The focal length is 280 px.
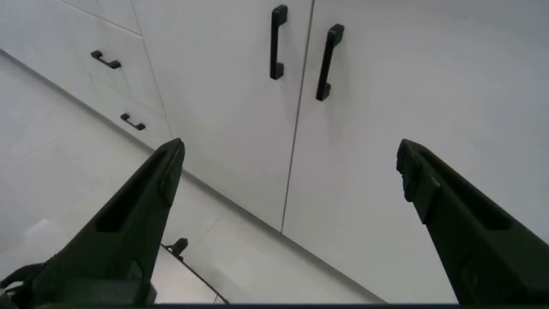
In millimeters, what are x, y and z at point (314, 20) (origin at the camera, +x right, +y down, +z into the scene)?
(53, -165, 338)

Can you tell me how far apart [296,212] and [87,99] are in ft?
3.076

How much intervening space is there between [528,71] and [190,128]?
62.8 centimetres

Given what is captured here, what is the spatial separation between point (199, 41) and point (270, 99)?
0.165m

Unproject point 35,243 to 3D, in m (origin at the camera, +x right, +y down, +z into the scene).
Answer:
(-0.716, 0.266, 0.854)

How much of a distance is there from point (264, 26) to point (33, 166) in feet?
3.606

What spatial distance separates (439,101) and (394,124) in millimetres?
61

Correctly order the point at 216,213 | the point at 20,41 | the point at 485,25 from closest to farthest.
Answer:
the point at 485,25 < the point at 216,213 < the point at 20,41

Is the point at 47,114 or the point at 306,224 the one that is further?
the point at 47,114

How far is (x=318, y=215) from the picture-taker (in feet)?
1.937

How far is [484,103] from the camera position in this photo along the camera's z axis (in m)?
0.279

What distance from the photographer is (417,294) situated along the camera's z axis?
54.4 centimetres

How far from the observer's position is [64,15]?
0.760 metres

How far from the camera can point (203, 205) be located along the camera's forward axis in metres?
0.931

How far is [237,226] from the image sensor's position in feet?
2.898

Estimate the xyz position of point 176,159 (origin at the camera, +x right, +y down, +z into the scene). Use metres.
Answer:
(-0.039, 0.001, 0.116)

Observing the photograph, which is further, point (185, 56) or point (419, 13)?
point (185, 56)

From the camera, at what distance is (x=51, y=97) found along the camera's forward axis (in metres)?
1.263

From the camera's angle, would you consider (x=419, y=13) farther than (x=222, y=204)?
No

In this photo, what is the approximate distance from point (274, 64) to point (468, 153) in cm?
26.7

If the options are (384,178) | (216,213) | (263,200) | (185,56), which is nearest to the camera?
(384,178)

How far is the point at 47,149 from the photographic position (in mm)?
1080

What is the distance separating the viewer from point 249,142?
0.584 m
